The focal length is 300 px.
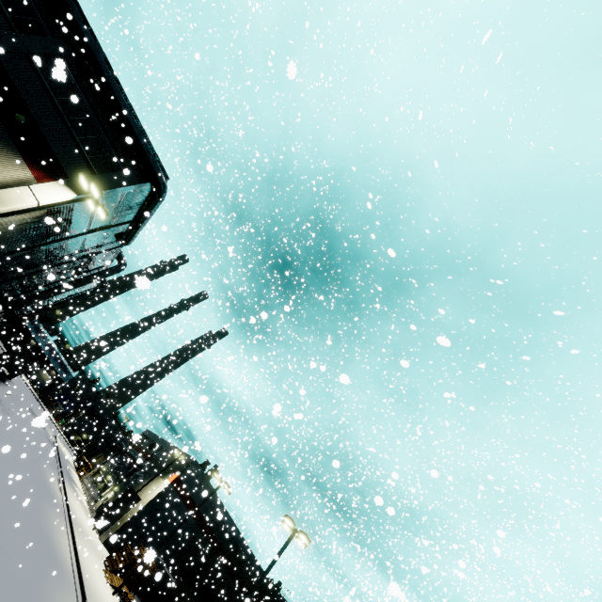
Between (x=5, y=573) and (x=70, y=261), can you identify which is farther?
(x=70, y=261)

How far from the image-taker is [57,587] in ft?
47.7

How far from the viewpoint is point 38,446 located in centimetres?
3281

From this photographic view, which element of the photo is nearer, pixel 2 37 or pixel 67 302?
pixel 2 37

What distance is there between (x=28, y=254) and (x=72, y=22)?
15.7 meters

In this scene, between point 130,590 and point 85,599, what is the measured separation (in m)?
11.4

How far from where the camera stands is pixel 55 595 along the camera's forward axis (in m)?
13.8

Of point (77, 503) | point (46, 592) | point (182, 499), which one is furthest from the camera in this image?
point (182, 499)

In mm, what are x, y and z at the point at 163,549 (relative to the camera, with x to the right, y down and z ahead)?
(-15308, 27638, 33438)

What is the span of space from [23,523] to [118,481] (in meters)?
30.1

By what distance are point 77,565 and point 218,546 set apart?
76.6ft

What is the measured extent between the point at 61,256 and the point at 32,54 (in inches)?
583

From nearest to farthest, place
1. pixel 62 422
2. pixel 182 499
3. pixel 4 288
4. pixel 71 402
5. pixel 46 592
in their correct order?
pixel 46 592, pixel 4 288, pixel 182 499, pixel 62 422, pixel 71 402

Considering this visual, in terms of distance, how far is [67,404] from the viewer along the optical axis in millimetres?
77750

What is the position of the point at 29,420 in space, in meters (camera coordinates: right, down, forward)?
(-34.57, 15.28, 38.34)

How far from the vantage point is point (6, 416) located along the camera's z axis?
27.4 meters

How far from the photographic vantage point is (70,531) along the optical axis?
2258 centimetres

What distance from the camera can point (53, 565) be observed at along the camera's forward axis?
1567 centimetres

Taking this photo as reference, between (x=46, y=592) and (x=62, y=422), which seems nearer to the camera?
(x=46, y=592)

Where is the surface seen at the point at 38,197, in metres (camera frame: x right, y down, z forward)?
(-13.90, -5.50, 15.91)

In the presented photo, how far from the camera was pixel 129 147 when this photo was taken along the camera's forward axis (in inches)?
768

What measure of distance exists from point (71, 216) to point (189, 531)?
36.3 metres

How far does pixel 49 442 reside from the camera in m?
42.7
